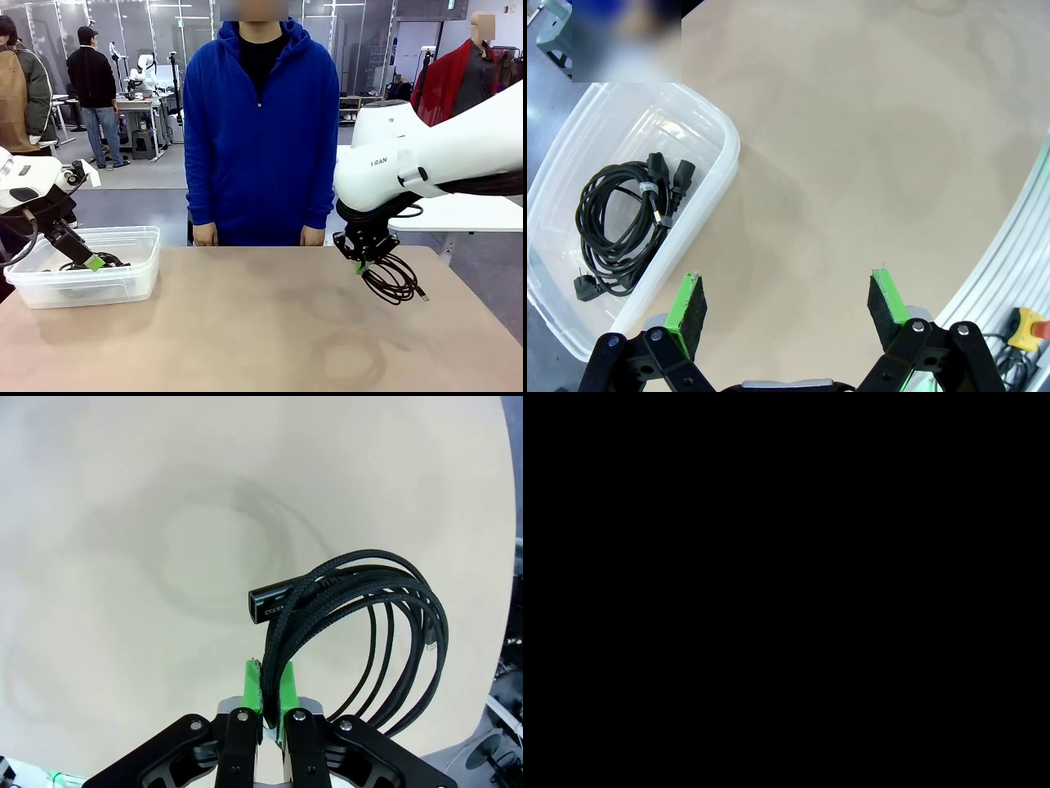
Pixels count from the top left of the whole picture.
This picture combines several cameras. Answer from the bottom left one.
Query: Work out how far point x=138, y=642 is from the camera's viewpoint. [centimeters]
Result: 29.6
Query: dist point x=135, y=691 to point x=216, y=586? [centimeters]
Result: 16.7
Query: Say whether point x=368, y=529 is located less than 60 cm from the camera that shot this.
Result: Yes
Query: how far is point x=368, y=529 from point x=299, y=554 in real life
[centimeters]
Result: 7.2
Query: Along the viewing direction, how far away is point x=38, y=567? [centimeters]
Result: 26.6
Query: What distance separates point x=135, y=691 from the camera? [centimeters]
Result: 31.6
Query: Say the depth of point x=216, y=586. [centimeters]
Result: 28.0
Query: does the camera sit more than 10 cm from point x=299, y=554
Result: Yes
